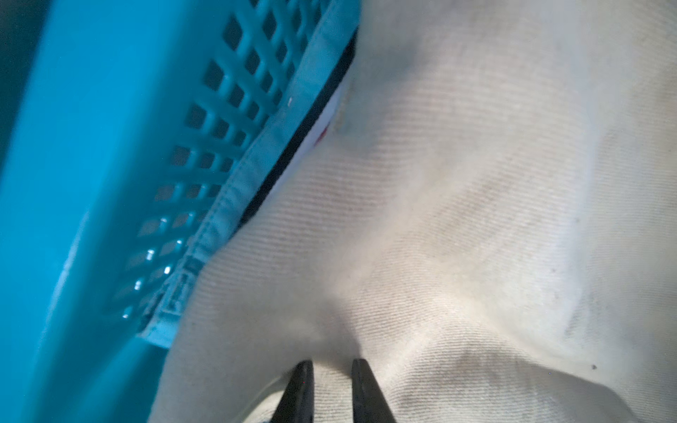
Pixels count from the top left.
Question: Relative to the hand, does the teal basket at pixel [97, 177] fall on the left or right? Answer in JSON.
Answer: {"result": "left"}

